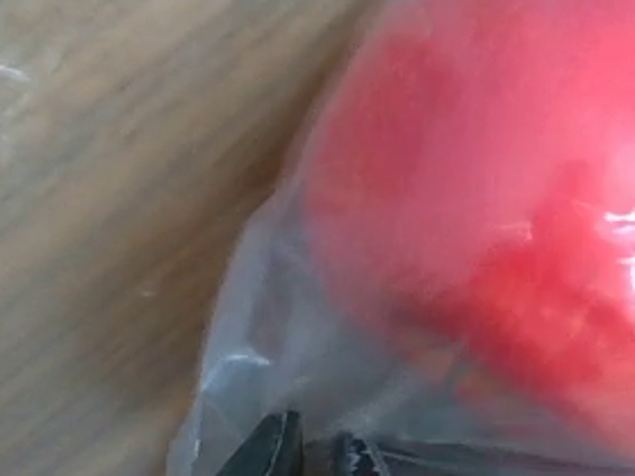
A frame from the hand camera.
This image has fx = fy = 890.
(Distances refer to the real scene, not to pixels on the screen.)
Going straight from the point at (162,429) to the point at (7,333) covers 1.4 in.
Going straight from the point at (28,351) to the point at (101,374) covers 0.6 in.
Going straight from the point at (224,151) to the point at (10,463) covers 3.0 in.
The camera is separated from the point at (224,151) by 6.5 in.
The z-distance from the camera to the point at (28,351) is 6.7 in.
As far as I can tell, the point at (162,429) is 7.0 in from the camera.
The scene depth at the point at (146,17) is 6.3 in.
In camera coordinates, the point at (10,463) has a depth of 6.9 in.
